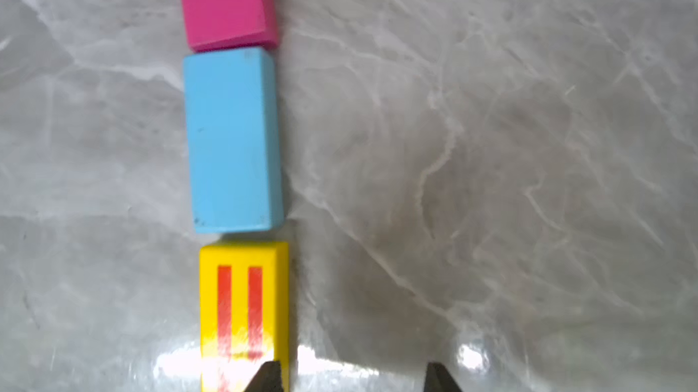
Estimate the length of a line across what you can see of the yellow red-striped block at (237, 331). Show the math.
Physical size ≈ 3.1 cm
Edges: (200, 331), (289, 331)
Size in the image = 289 − 200 = 89 px
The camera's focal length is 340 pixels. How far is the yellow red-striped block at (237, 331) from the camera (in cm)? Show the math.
Distance = focal length × physical size / size in the image = 340 × 3.1 / 89 = 11.8 cm
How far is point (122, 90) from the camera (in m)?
0.133
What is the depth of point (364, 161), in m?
0.126
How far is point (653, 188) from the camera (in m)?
0.117
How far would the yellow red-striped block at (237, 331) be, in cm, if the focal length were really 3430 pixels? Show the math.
Distance = focal length × physical size / size in the image = 3430 × 3.1 / 89 = 119.5 cm
